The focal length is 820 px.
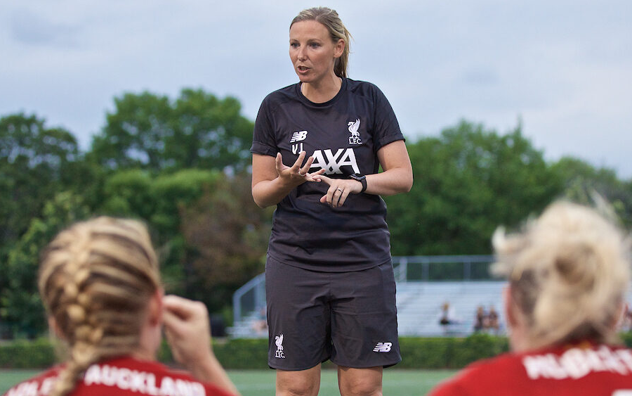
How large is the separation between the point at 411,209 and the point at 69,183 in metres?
23.2

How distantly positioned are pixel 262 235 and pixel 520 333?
46751mm

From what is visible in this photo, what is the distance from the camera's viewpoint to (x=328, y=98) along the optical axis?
4968 mm

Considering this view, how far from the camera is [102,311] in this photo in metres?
1.95

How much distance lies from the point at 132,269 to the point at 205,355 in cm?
37

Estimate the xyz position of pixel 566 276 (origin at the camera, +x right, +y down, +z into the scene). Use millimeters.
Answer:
(564, 177, 1841)

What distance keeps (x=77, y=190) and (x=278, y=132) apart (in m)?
48.7

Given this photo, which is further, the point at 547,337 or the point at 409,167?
the point at 409,167

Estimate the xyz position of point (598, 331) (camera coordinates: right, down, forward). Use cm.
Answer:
(65, 31, 188)

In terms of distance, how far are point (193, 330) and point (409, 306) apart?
3347 centimetres

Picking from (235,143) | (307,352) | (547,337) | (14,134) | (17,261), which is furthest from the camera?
(235,143)

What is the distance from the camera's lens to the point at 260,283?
3529cm

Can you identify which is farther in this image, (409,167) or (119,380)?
(409,167)

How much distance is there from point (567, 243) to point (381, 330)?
111 inches

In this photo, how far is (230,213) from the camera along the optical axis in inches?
1995

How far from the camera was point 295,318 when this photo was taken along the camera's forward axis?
4.63 metres

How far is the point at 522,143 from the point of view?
61.9 meters

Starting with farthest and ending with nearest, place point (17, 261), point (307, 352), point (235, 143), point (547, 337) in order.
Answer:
point (235, 143) > point (17, 261) > point (307, 352) > point (547, 337)

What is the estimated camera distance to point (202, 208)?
53732mm

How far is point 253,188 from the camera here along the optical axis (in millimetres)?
4923

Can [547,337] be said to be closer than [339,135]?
Yes

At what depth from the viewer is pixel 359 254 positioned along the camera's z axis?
15.4 feet

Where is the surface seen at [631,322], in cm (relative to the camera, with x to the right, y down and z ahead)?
(1120, 441, 2895)
